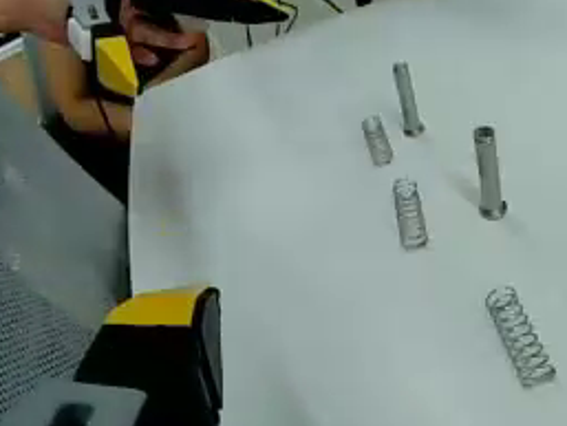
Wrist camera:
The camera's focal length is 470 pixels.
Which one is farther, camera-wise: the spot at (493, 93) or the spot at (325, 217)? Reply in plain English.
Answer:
In this photo, of the spot at (493, 93) and the spot at (325, 217), the more distant one is the spot at (493, 93).
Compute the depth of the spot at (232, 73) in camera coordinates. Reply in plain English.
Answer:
The spot at (232, 73) appears at a camera distance of 65.7 centimeters.
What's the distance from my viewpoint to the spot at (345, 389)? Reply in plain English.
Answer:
The spot at (345, 389) has a depth from the camera of 22.2 centimeters.
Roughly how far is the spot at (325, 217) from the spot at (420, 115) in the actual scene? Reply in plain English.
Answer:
Straight-line distance, the spot at (325, 217) to the spot at (420, 115): 15.2 centimeters.
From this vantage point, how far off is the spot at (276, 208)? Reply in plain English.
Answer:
Seen from the camera, the spot at (276, 208) lies at a depth of 36.4 centimeters.
